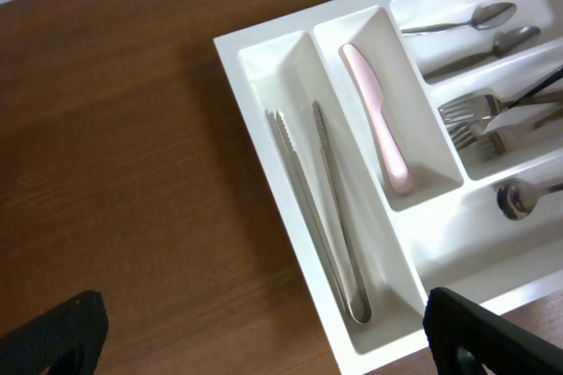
the spoon at (490, 16) less than 95 centimeters from the end effector fingertips
yes
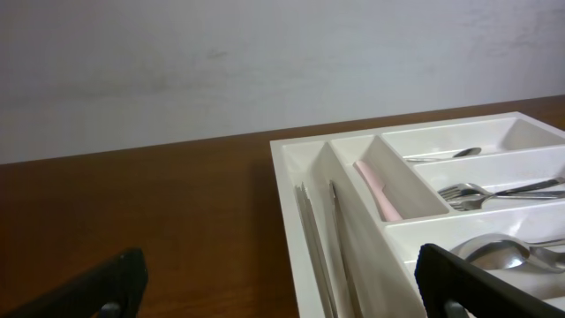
the thin metal utensil at (338, 215) less than 14 centimeters from the end effector fingertips
no
